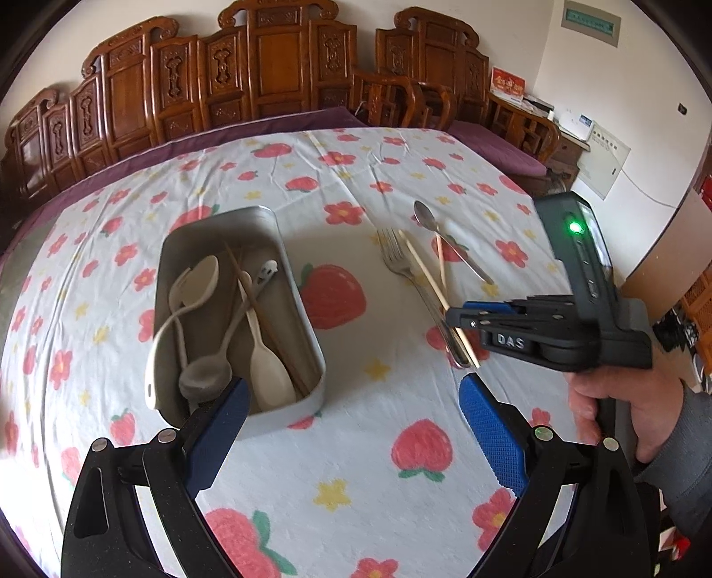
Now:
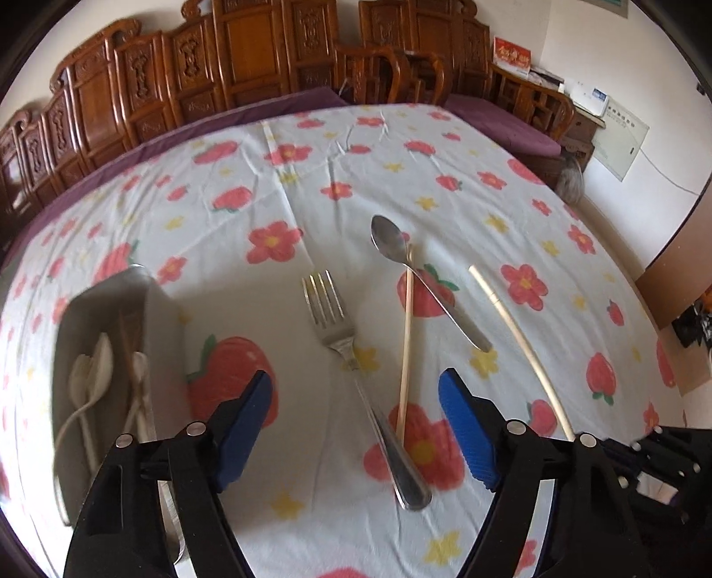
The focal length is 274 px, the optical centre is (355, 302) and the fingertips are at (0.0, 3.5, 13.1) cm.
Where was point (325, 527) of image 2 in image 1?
[406, 386]
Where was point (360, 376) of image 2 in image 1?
[417, 289]
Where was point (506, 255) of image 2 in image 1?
[498, 235]
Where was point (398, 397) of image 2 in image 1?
[442, 302]
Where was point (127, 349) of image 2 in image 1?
[238, 266]
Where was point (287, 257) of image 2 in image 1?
[357, 222]
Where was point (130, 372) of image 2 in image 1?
[239, 283]
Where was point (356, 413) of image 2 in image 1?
[419, 309]
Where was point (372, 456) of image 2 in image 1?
[431, 334]
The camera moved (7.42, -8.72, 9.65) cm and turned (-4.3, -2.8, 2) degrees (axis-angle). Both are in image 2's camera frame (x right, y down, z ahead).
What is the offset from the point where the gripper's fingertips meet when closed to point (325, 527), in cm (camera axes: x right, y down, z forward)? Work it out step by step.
In image 1: (406, 386)
Lens distortion: too large to triangulate
Estimated depth ≈ 12.6 cm
Right of the camera ≈ -1.8 cm
Down from the camera ≈ 13.9 cm
Offset = (right, down, depth) - fingertips = (-1.8, 13.9, 12.6) - (0.0, 3.5, 13.1) = (-1.8, 10.4, -0.5) cm
Would closing now pinch that exact spot? no
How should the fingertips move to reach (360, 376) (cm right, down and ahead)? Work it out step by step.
In image 1: (417, 289)
Lens distortion: small
With the camera's turn undone = (417, 289) rotated by (4.3, 2.8, -2) degrees = (431, 266)
Parallax in y = 266 - 376 = -110 px
Pixels from centre = 266 - 302 = -36 px
Depth = (focal length * move down - pixels from centre * move ahead) / parallax = (274 * (-8.72) - (-36) * 9.65) / (-110) = (-2389.28 - (-347.4)) / (-110) = -2041.88 / (-110) = 18.6 cm
Right of the camera = (x - centre x) * depth / focal length = (360 - 355) * 18.6 / 274 = 0.3 cm
Down from the camera = (y - centre y) * depth / focal length = (376 - 302) * 18.6 / 274 = 5.0 cm
Offset = (right, down, depth) - fingertips = (0.3, 5.0, 18.6) - (0.0, 3.5, 13.1) = (0.3, 1.5, 5.5) cm
Would closing now pinch that exact spot? no
